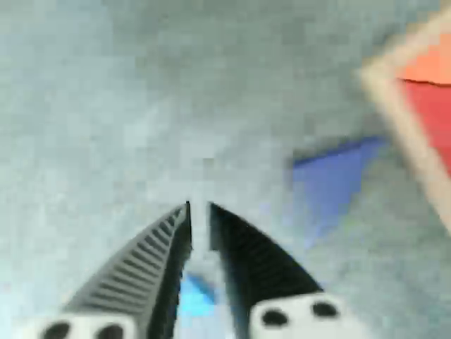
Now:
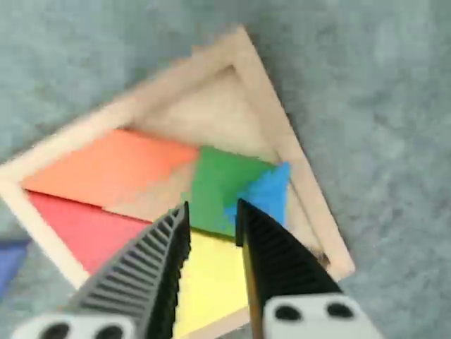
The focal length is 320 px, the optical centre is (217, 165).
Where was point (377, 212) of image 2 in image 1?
out of view
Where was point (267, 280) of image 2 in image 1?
on the gripper
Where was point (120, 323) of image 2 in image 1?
on the gripper
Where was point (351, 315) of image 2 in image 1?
on the gripper
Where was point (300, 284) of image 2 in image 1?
on the gripper
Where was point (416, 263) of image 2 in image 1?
out of view
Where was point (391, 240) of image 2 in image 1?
out of view
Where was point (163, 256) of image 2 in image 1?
on the gripper
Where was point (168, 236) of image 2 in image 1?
on the gripper
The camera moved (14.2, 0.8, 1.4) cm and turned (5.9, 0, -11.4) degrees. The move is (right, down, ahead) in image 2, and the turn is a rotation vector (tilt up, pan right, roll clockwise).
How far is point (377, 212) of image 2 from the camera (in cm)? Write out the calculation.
Match in image 1: out of view, so can't triangulate
Depth by eye ≈ 15.2 cm
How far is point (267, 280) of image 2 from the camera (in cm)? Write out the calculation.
Match in image 1: it moves with the camera, so can't triangulate
Depth by eye ≈ 8.7 cm
